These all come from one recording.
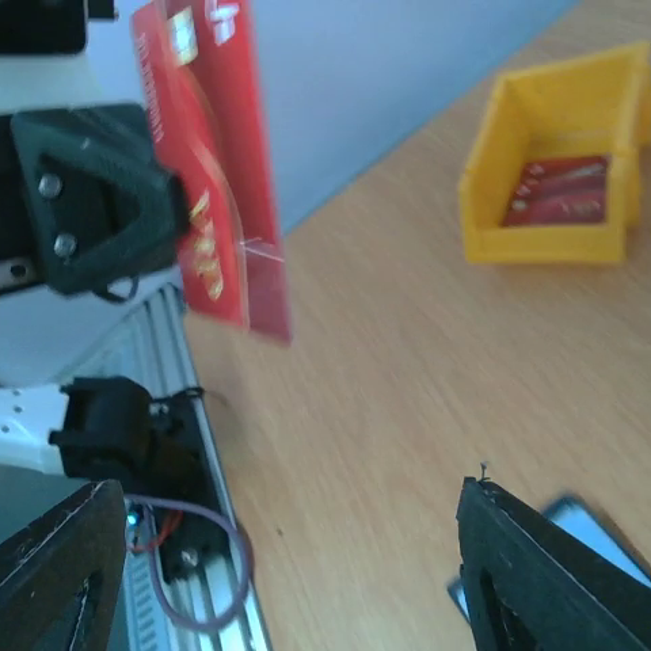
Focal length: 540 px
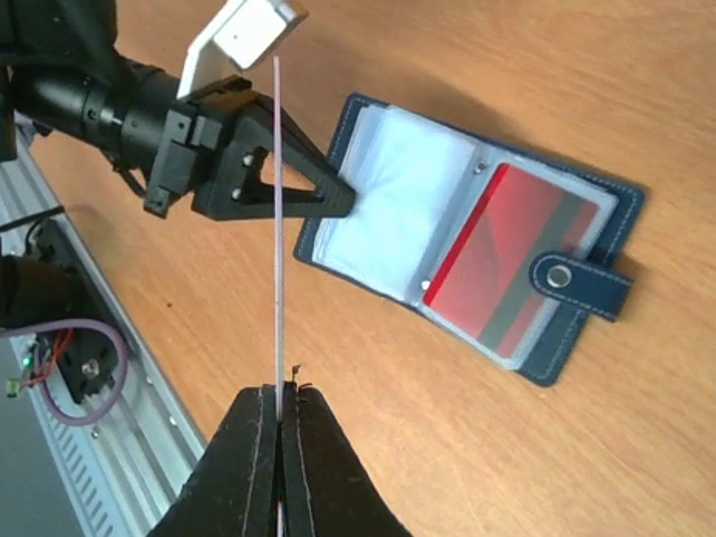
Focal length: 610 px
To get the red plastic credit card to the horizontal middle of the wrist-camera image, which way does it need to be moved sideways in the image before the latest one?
right

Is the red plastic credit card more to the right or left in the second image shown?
right

